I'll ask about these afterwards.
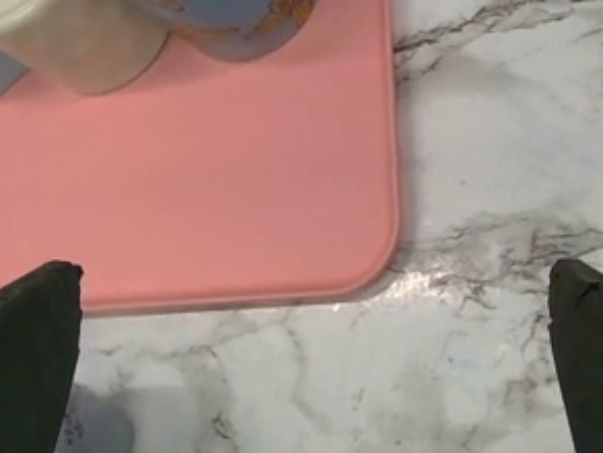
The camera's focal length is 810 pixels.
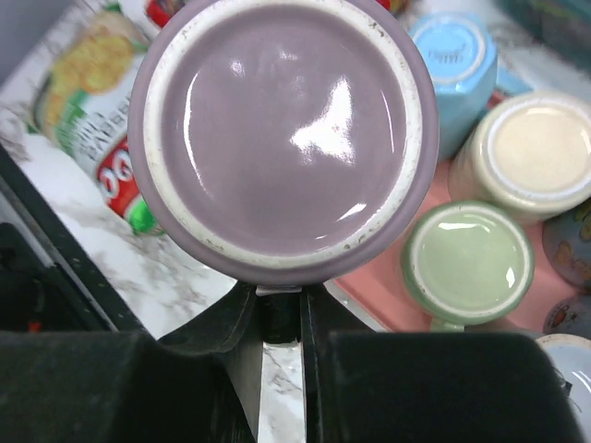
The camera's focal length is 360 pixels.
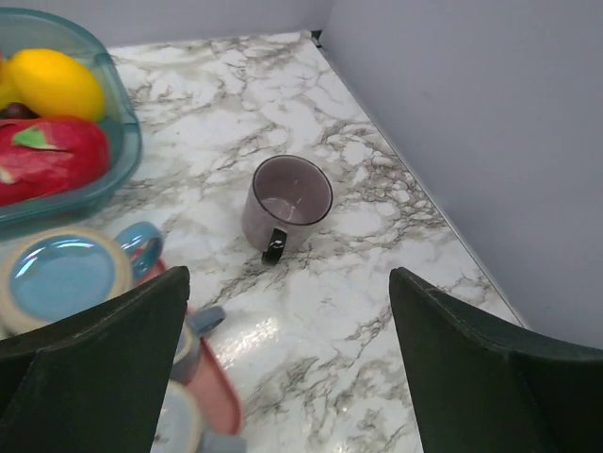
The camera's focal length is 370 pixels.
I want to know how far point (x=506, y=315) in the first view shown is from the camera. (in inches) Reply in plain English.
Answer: The depth is 13.8 inches.
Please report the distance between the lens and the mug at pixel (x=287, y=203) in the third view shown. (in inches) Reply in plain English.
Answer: Looks like 18.2 inches.
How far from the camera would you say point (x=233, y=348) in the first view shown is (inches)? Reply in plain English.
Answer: I'd estimate 15.7 inches.
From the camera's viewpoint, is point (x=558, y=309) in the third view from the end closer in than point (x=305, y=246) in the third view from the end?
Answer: Yes.
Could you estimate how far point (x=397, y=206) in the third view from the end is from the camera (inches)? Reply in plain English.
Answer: 14.5 inches from the camera.
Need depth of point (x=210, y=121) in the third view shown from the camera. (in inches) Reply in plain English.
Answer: That's 20.1 inches.
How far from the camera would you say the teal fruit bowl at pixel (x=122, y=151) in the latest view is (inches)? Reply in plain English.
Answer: It's 14.0 inches away.
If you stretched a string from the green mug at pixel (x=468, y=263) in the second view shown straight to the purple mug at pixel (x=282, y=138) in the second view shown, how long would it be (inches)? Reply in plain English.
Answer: Looks like 7.1 inches.
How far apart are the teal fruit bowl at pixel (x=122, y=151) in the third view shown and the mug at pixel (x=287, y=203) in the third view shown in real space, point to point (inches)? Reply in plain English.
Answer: The distance is about 7.6 inches.
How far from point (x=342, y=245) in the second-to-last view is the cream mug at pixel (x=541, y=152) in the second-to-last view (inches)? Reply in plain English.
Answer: My estimate is 8.2 inches.
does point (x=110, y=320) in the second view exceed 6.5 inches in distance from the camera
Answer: Yes.
